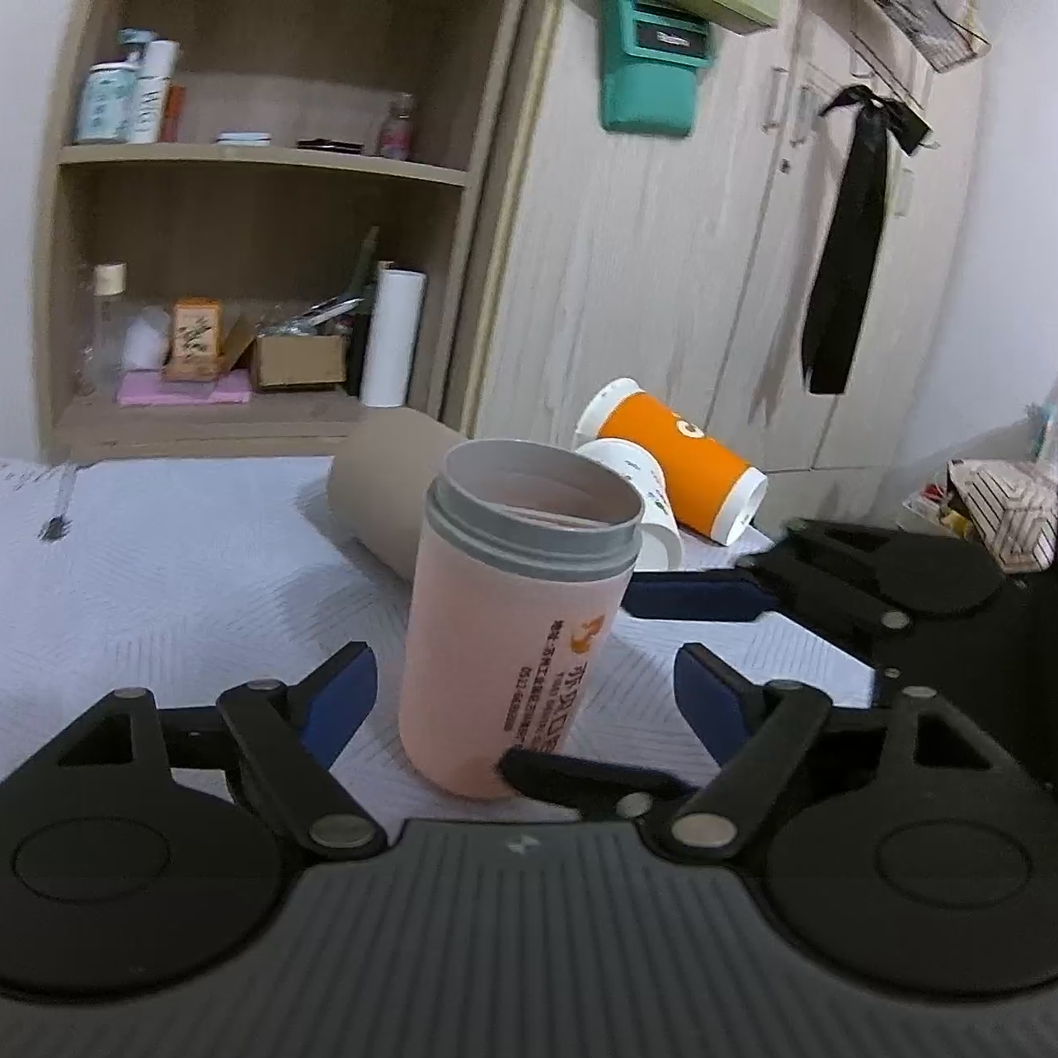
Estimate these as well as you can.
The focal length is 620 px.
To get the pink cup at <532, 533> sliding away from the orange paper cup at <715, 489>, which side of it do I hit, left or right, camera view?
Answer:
right
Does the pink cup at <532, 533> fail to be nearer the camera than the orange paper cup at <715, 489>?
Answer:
no
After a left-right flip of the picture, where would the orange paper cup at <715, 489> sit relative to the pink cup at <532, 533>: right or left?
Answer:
left
